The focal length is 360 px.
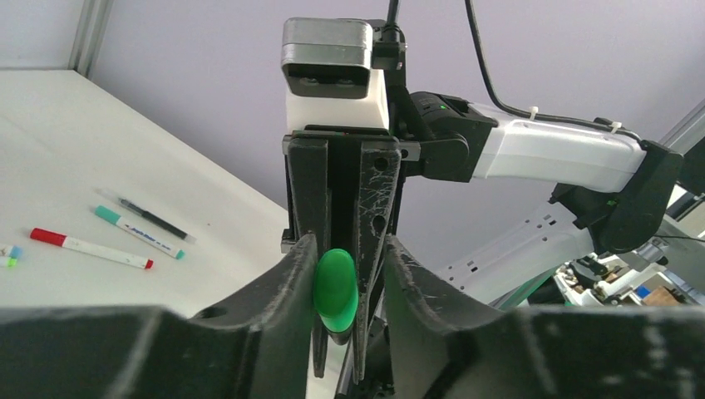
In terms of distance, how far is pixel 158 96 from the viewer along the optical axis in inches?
29.12

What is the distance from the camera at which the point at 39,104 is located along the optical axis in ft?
1.84

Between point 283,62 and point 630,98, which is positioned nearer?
point 283,62

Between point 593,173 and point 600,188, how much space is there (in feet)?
0.08

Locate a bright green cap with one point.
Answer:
(335, 291)

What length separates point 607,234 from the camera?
14.74 inches

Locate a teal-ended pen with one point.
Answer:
(137, 232)

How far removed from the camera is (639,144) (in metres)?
0.35

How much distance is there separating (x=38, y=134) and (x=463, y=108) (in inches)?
22.97

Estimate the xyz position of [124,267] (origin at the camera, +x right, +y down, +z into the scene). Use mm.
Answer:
(-273, 79, 420)

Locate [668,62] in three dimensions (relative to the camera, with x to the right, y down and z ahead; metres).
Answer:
(0.537, -0.236, 0.605)

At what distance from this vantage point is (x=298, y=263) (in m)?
0.11

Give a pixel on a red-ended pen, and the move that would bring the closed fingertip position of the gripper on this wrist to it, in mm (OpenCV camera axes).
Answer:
(90, 248), offset (-300, 37, 254)

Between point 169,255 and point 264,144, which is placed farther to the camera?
point 264,144

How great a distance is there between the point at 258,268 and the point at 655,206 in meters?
0.50

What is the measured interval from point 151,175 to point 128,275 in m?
0.22

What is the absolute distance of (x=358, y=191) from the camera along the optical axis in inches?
7.72

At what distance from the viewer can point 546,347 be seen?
32 mm

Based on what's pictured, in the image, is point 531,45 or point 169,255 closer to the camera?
point 169,255

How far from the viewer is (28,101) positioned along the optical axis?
551mm
